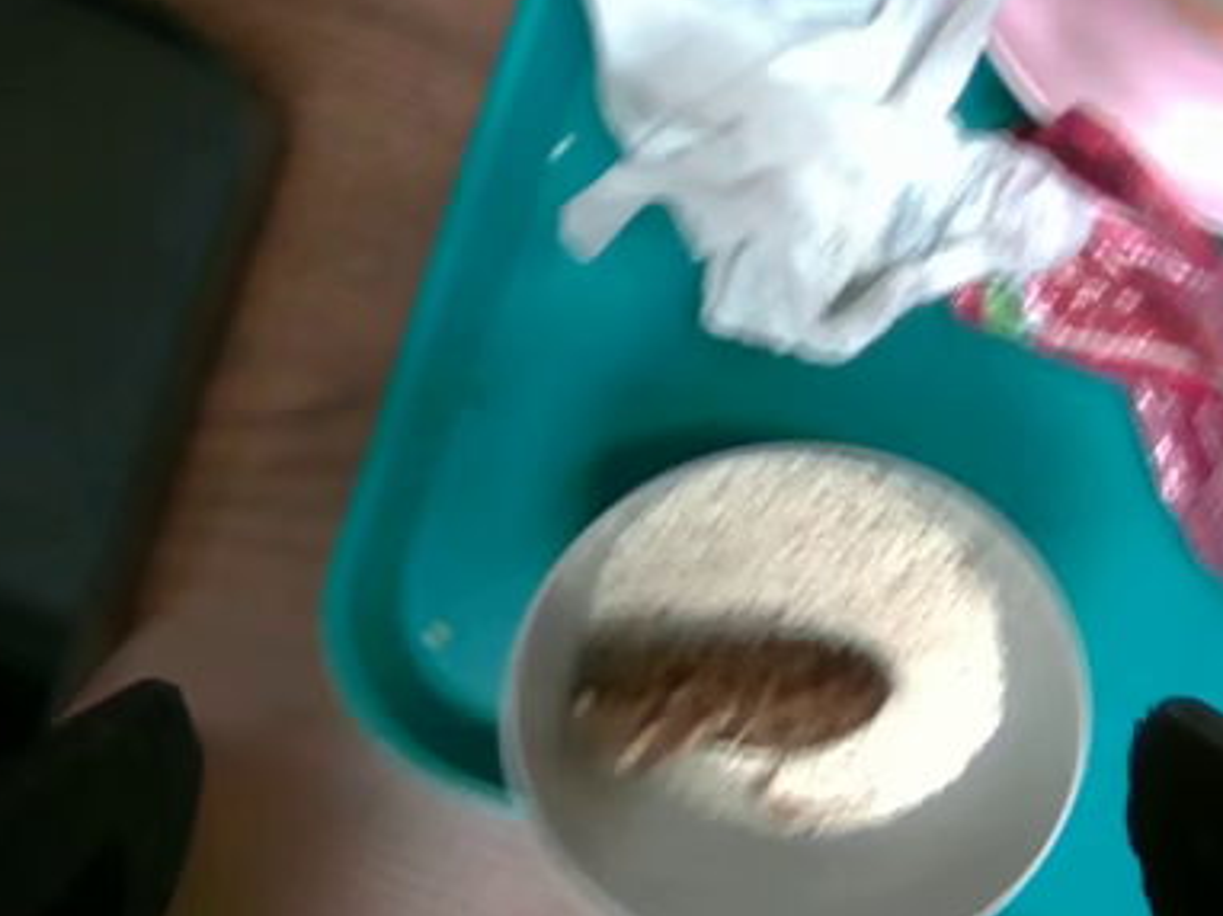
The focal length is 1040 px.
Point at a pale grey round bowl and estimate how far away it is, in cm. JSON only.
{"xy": [712, 885], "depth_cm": 23.9}
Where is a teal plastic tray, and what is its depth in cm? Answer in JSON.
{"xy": [561, 389], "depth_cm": 25.3}
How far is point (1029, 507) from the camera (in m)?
0.253
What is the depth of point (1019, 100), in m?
0.232
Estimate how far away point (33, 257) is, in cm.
25.4
